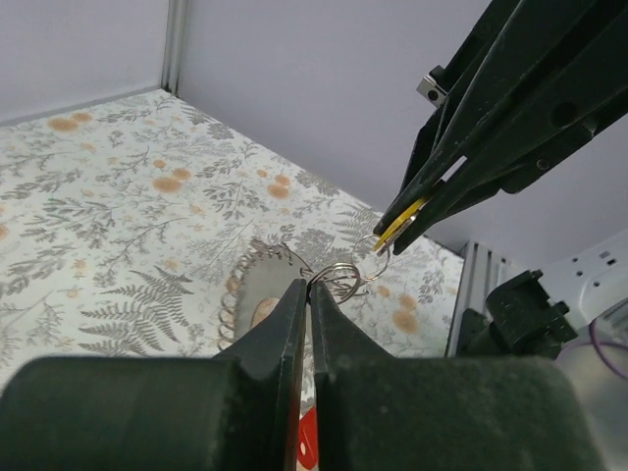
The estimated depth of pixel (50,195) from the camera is 485 mm.
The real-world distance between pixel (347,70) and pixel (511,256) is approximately 482 mm.
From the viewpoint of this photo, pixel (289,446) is 69 mm away.
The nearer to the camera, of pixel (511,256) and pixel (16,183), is pixel (16,183).
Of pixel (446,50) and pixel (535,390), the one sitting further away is pixel (446,50).
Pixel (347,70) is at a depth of 702 mm.
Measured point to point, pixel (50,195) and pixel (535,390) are 583 mm apart.
